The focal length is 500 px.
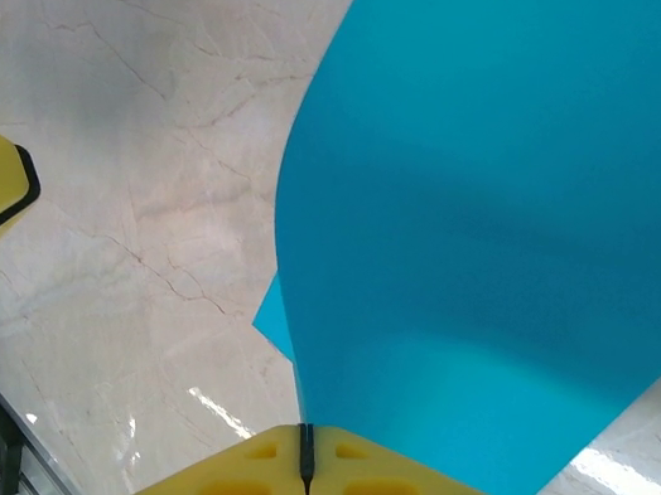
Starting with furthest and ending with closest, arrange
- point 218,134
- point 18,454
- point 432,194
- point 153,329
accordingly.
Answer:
point 18,454, point 153,329, point 218,134, point 432,194

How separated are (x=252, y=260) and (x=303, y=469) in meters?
0.11

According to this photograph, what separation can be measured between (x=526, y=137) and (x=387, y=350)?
6.6 centimetres

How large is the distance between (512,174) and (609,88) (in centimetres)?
2.5

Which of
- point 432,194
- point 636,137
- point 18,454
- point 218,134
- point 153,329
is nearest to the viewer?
point 636,137

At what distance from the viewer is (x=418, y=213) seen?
0.13 m

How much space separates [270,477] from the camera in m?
0.07

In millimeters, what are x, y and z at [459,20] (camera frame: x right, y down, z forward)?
(31, -55, 124)

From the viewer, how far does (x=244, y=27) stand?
0.16 m

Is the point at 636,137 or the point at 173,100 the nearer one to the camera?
the point at 636,137

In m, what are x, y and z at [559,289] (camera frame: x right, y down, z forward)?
(0.052, 0.010, 0.116)

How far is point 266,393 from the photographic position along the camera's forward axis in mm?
173

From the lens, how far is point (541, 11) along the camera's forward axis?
114 millimetres

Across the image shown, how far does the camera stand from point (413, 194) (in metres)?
0.14

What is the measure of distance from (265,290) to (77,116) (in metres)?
0.13

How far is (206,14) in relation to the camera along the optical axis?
0.559ft

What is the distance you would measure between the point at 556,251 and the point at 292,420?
102 millimetres

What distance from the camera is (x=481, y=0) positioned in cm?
12.1

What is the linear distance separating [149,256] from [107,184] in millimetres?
40

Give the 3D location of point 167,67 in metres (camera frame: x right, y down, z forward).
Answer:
(-0.061, -0.067, 0.184)

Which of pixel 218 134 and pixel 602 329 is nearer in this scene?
pixel 602 329

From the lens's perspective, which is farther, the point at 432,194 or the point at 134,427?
the point at 134,427

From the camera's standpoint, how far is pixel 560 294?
0.12m
